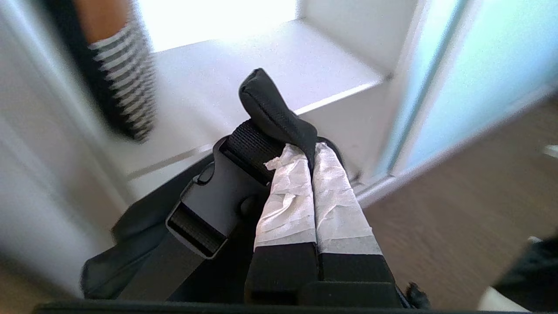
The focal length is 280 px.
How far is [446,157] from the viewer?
1392 mm

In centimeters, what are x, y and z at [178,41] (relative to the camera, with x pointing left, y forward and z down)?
(29.1, 82.9, -34.9)

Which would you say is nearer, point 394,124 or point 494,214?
point 394,124

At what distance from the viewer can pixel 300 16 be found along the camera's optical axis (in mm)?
1004

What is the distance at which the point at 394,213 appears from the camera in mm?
1148

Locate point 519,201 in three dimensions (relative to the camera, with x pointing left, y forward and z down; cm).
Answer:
(-103.6, 121.6, 17.2)

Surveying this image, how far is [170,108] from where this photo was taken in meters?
0.669

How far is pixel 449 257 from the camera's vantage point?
3.327ft

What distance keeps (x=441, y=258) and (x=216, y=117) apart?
919mm

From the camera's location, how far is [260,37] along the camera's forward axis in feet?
3.065

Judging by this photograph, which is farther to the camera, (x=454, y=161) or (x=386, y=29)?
(x=454, y=161)

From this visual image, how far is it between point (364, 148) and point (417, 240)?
1.322ft

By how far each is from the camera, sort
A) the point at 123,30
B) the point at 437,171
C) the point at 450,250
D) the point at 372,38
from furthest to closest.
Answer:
the point at 437,171 > the point at 450,250 > the point at 372,38 > the point at 123,30

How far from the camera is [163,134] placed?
24.49 inches

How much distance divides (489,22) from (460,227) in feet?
2.391

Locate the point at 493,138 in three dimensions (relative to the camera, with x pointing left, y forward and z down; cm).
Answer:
(-113.3, 149.4, -12.0)

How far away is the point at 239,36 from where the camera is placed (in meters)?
0.921

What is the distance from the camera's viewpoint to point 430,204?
118.4 centimetres

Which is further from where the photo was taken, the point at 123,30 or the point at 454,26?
the point at 454,26

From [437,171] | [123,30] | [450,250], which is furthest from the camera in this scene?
[437,171]

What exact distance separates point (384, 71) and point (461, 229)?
2.345 ft

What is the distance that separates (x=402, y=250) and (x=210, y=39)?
0.971m

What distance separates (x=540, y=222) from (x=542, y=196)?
16.5 cm
